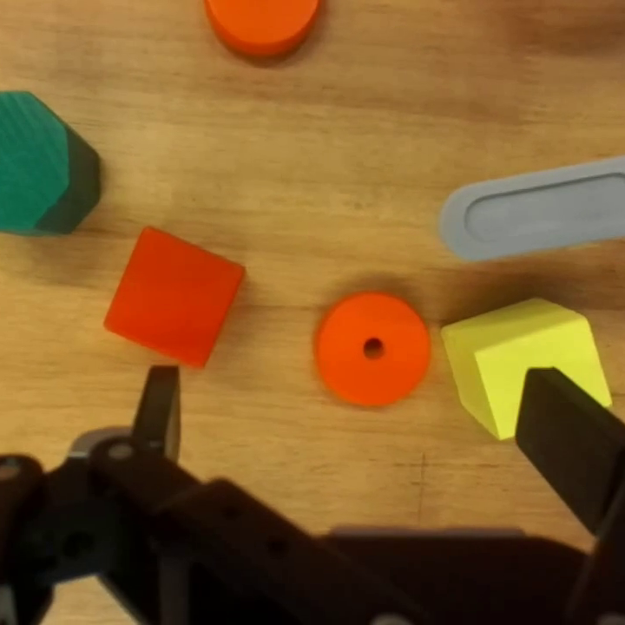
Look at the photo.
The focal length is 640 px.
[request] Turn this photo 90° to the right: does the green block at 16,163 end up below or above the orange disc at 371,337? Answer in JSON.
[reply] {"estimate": "above"}
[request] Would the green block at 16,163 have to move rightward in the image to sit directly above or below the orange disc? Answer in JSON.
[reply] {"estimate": "yes"}
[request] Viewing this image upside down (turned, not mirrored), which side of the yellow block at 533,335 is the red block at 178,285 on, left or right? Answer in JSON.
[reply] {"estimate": "right"}
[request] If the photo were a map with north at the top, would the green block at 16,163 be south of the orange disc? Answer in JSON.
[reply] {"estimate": "no"}
